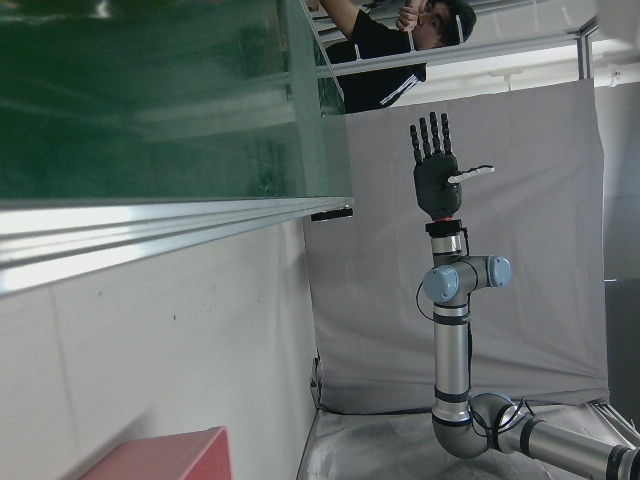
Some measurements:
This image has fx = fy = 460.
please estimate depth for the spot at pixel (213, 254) Maybe 0.742 metres.
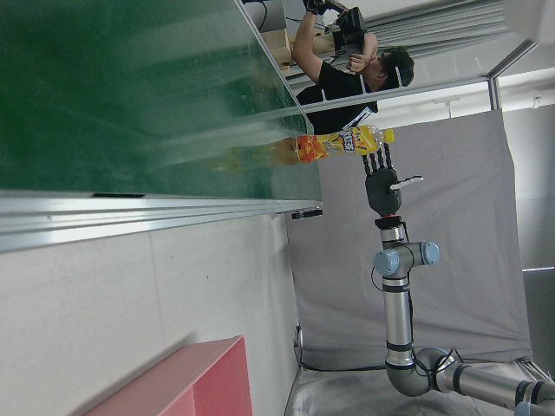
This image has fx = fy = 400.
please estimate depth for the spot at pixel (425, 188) Maybe 1.654 metres.
